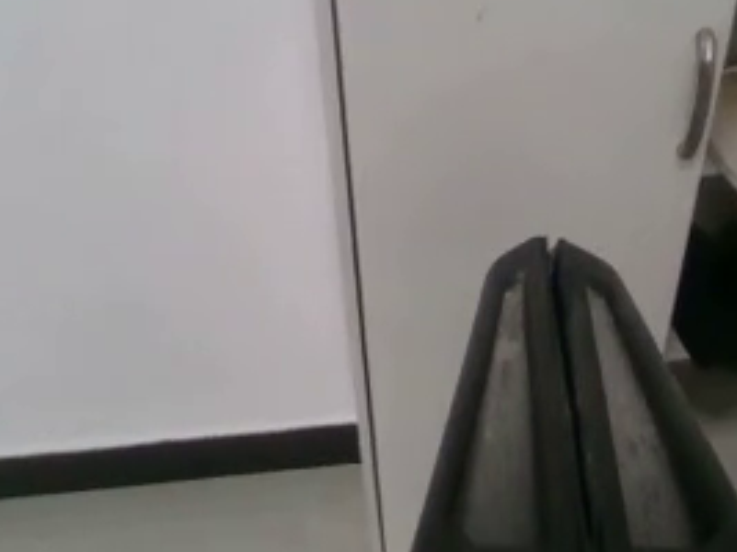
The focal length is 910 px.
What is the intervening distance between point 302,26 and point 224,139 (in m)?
0.12

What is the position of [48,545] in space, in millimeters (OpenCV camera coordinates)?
(-335, 287, 997)

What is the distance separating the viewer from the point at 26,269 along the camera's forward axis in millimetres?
855

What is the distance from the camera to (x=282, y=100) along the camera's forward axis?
0.76 meters

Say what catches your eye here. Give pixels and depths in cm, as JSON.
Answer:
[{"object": "cabinet", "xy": [512, 133], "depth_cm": 50.1}]

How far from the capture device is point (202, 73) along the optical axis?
0.74 m

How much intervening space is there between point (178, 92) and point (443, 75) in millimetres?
341

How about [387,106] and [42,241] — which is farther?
[42,241]

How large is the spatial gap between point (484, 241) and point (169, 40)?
0.33 m

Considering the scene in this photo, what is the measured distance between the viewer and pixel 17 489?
1027 millimetres

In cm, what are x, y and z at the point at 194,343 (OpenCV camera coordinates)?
(-16.8, 6.8, 92.6)

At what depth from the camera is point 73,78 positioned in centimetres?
74.4

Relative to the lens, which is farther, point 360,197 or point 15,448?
point 15,448

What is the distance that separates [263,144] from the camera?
787mm

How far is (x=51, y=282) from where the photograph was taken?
868 mm

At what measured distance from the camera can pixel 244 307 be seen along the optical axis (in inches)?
35.36

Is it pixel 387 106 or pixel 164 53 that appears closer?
pixel 387 106

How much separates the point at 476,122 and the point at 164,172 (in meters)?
0.38
